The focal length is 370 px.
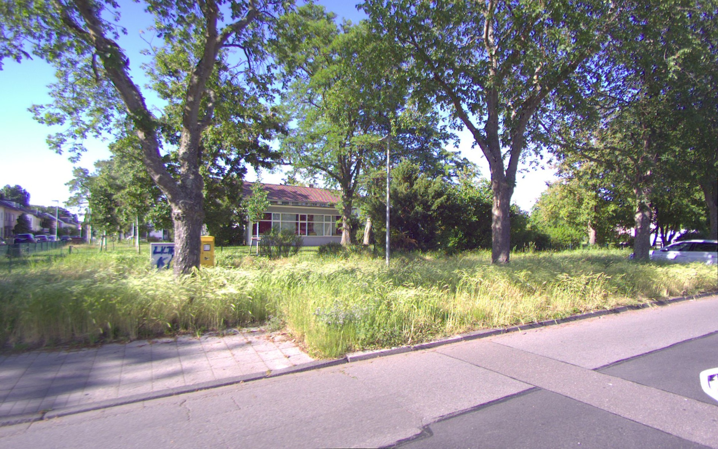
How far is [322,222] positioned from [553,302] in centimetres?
3592

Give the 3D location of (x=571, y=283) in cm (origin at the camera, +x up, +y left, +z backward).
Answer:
(-120, -468, -821)

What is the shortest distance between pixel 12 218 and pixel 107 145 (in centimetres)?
8973

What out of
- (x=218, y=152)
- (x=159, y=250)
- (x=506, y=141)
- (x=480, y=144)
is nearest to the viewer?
(x=480, y=144)

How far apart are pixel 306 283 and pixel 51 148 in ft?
20.2

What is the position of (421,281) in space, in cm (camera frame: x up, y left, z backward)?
(-105, -122, -749)

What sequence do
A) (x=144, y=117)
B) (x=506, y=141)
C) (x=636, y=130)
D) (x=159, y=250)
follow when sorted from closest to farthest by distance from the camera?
(x=144, y=117)
(x=506, y=141)
(x=159, y=250)
(x=636, y=130)

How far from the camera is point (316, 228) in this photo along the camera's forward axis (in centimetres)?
4231

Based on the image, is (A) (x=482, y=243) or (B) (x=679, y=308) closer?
(B) (x=679, y=308)

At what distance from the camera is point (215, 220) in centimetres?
1554

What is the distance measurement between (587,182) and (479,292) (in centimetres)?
2687

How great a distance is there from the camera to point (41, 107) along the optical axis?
7.62 meters

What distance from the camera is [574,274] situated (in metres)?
8.55

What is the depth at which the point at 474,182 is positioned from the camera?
24.3 m

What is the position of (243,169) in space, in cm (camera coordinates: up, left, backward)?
(244, 520, -1623)

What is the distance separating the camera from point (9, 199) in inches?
3089

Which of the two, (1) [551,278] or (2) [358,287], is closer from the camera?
(2) [358,287]

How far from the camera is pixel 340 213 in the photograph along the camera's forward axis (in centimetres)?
3982

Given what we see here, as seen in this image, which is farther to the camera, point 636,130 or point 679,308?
point 636,130

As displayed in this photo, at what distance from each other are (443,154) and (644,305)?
28.6 m

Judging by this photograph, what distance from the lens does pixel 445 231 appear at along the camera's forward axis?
21738 millimetres

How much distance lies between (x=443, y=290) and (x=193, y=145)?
5516 millimetres

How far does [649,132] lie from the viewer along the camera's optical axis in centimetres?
1513
